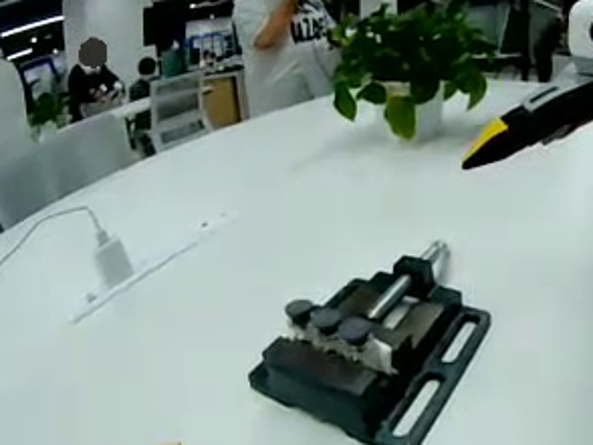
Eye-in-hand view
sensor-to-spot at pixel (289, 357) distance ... 26.4 centimeters
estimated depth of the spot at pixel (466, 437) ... 22.0 centimeters
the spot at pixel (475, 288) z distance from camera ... 36.1 centimeters
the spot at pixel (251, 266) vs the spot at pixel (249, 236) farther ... the spot at pixel (249, 236)
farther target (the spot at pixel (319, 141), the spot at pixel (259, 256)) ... the spot at pixel (319, 141)
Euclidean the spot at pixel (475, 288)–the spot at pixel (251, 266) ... 24.2 centimeters
